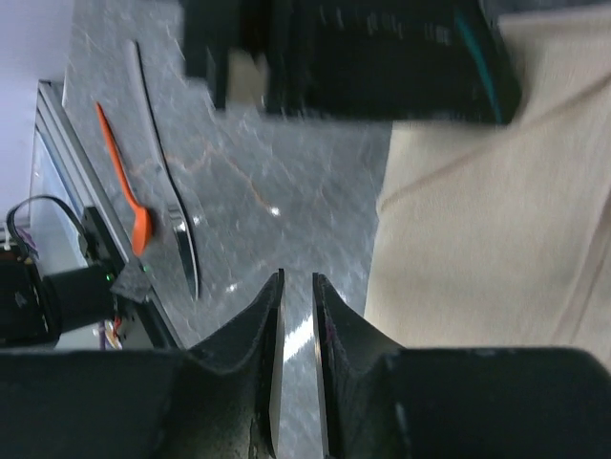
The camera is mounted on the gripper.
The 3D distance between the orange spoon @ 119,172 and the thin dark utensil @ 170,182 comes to 8.4 centimeters.
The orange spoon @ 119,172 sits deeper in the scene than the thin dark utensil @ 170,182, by 4.9 centimeters.
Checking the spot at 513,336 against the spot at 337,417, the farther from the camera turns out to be the spot at 513,336.
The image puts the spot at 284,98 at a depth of 8.6 centimeters.
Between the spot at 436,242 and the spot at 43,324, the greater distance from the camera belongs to the spot at 43,324.
